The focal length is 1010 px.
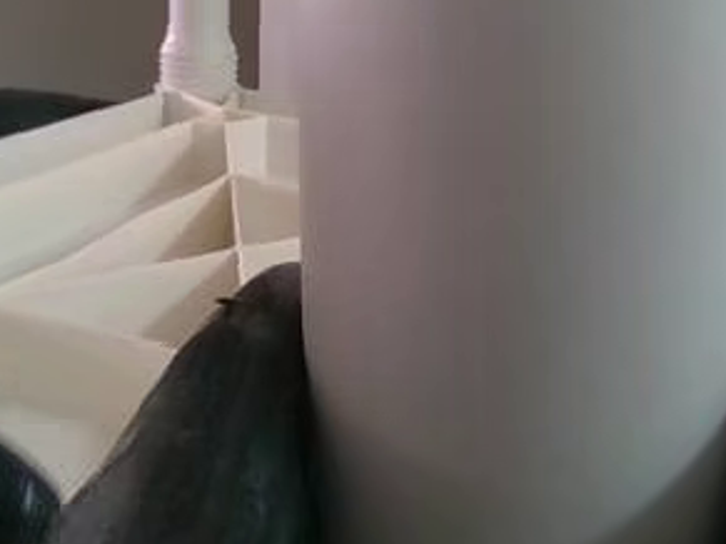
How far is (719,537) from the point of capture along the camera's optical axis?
73mm

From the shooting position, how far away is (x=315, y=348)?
7.5 cm

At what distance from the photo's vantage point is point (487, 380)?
6.6 centimetres

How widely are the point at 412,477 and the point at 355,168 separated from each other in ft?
0.07

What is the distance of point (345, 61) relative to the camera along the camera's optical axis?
6.7cm

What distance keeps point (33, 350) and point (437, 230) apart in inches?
12.21

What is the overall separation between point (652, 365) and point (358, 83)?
1.05 inches

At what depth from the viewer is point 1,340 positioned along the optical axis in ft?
1.18

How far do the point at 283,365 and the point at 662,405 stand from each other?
0.088ft

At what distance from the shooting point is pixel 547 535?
68 mm

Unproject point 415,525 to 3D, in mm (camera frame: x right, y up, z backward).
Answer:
(4, -17, -71)

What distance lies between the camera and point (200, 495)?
0.06 meters

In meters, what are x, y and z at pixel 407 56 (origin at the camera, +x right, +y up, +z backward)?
(0.003, 0.014, -0.063)

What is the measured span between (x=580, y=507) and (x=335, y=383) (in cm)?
1.9

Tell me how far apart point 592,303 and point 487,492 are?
0.01 metres

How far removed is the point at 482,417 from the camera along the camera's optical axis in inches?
2.62

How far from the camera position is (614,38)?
60mm

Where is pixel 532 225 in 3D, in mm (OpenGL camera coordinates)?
(11, 3, -63)
